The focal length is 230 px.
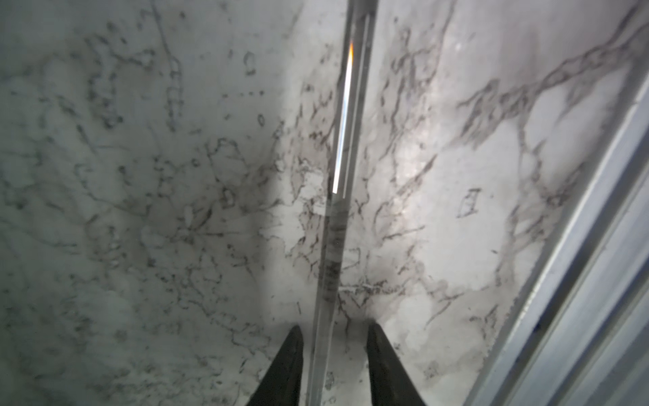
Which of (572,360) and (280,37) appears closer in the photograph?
(280,37)

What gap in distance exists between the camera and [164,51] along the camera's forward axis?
63 mm

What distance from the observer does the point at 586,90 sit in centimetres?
6.9

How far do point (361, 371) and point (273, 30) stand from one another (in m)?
0.13

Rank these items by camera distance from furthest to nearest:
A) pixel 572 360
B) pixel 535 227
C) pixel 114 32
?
1. pixel 572 360
2. pixel 535 227
3. pixel 114 32

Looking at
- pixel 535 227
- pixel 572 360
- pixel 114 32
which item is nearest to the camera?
pixel 114 32

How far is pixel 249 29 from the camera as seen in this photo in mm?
62

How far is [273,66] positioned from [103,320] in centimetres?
11.3

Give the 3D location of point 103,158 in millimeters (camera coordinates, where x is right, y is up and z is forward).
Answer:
(-73, 15, 71)

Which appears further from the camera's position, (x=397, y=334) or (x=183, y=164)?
(x=397, y=334)

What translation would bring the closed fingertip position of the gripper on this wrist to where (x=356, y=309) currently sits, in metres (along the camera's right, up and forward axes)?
(0.010, 0.012, -0.002)

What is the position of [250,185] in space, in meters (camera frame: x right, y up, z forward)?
(-0.028, 0.007, 0.075)

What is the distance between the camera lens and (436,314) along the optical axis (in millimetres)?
94

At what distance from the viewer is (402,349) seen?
10.0 cm

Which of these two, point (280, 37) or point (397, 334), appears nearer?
point (280, 37)

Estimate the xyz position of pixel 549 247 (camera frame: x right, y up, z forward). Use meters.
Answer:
(0.081, -0.014, 0.086)

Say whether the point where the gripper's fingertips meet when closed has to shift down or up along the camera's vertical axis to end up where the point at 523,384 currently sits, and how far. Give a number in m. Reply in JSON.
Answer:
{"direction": "down", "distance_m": 0.029}

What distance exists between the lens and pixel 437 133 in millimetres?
72

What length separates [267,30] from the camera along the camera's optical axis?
6.2 cm

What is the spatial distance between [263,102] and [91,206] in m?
0.07

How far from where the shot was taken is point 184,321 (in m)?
0.09

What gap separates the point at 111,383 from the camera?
0.10 metres

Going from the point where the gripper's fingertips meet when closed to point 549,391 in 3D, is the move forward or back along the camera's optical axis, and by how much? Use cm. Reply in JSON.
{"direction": "forward", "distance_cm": 1.9}

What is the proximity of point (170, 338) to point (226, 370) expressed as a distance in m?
0.03

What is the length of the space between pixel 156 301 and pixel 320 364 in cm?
7.2

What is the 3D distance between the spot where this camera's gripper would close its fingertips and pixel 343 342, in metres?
0.007

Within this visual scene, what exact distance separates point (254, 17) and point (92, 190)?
73mm
